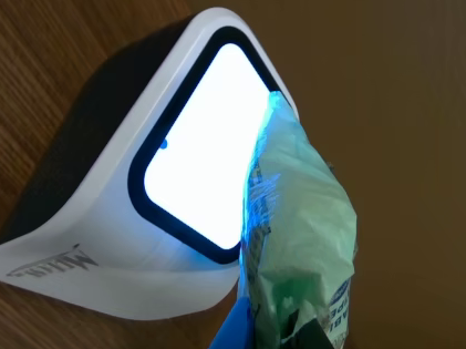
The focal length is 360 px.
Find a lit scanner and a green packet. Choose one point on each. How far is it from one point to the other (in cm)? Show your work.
Lit scanner: at (182, 178), depth ≈ 13.4 cm
Green packet: at (298, 228), depth ≈ 8.8 cm
Difference across the image ≈ 4.2 cm
Depth difference = 13.4 − 8.8 = 4.6 cm
Total distance = √(difference across the image² + depth difference²) = √(4.2² + 4.6²) = 6.2 cm
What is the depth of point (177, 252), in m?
0.139
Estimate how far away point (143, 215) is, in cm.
12.4
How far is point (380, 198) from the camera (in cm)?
33.1
